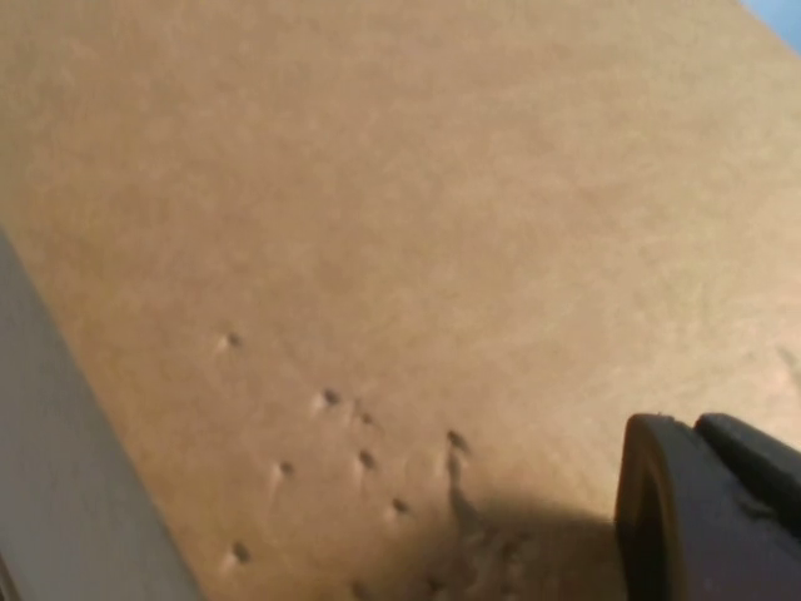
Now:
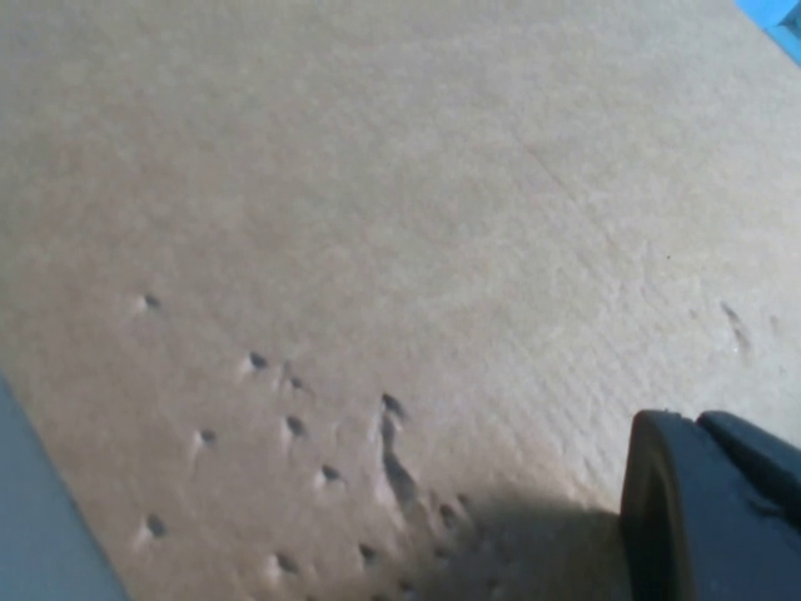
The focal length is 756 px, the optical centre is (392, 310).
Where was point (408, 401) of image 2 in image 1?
[472, 437]
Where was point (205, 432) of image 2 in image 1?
[284, 465]
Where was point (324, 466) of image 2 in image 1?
[395, 499]
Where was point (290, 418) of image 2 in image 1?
[362, 452]
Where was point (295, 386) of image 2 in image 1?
[366, 422]
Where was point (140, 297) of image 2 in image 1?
[223, 337]
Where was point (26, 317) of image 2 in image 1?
[122, 355]
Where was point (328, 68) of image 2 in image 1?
[391, 120]
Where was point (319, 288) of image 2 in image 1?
[386, 329]
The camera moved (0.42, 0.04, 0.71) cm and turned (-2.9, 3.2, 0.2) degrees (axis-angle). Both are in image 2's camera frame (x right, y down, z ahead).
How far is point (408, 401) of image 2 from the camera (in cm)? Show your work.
In image 1: (472, 437)
Lens distortion: small
Without the rotation = (472, 437) rotated by (2.9, -3.2, -0.2) degrees = (429, 397)
Shift in x = 429 - 408 = 21 px
Pixels from centre = 429 - 392 = 37 px
Depth = (focal length * move right - pixels from centre * move ahead) / shift = (756 * 0.42 - 37 * 0.71) / 21 = (317.52 - 26.27) / 21 = 291.25 / 21 = 13.9 cm
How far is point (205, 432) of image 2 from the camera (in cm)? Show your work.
In image 1: (284, 465)
Lens distortion: small
Without the rotation = (284, 465) rotated by (2.9, -3.2, -0.2) degrees = (242, 427)
Shift in x = 242 - 205 = 37 px
Pixels from centre = 242 - 392 = -150 px
Depth = (focal length * move right - pixels from centre * move ahead) / shift = (756 * 0.42 - (-150) * 0.71) / 37 = (317.52 - (-106.5)) / 37 = 424.02 / 37 = 11.5 cm
